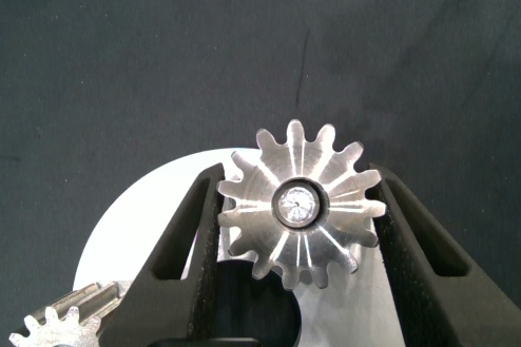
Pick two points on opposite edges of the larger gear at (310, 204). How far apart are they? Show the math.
Actual size: about 4.2 cm
Edge pixels: (235, 204), (384, 204)
Size in the image = 384 - 235 = 149 px
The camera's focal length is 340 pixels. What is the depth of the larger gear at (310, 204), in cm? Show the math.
Distance = focal length * actual size / size in the image = 340 * 4.2 / 149 = 9.6 cm
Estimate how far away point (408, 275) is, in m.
0.08
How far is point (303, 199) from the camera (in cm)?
9.8
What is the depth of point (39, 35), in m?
0.14
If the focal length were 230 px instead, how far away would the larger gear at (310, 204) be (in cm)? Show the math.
Distance = focal length * actual size / size in the image = 230 * 4.2 / 149 = 6.5 cm
